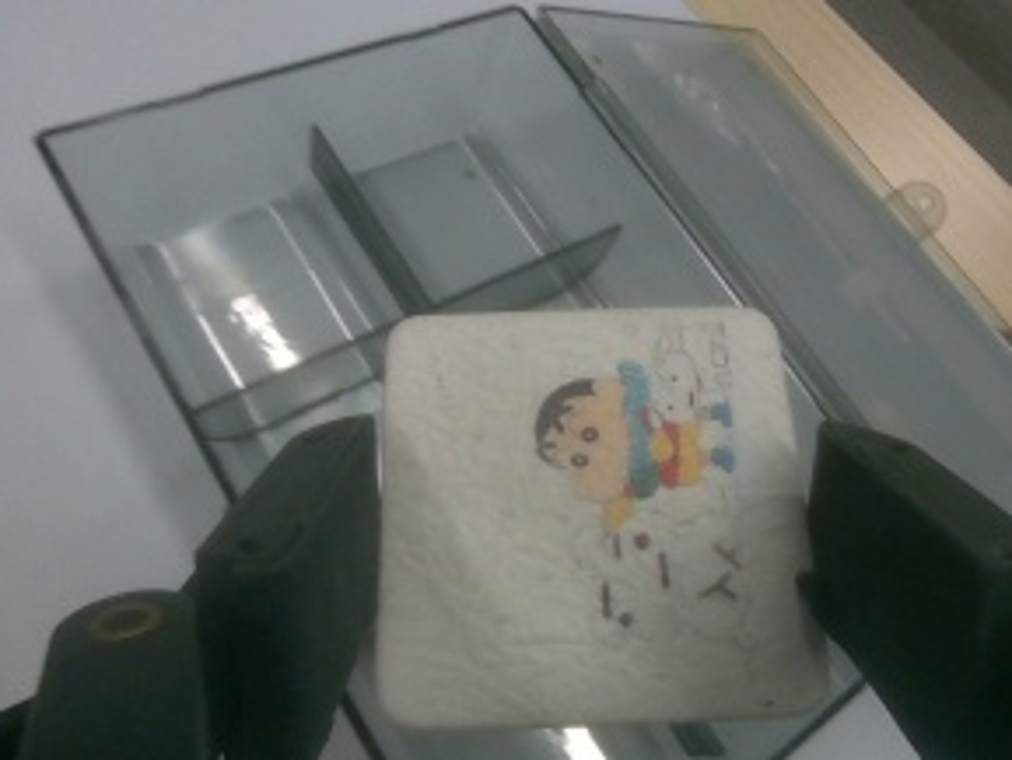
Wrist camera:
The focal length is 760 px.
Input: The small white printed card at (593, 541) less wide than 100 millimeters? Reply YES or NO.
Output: YES.
